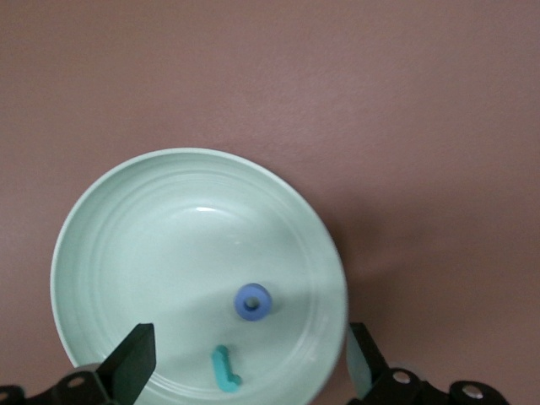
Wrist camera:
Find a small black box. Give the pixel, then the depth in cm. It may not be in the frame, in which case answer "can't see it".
can't see it
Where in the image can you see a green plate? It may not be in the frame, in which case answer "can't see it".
(x=94, y=219)
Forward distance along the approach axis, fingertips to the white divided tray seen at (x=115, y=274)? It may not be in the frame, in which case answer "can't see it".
can't see it
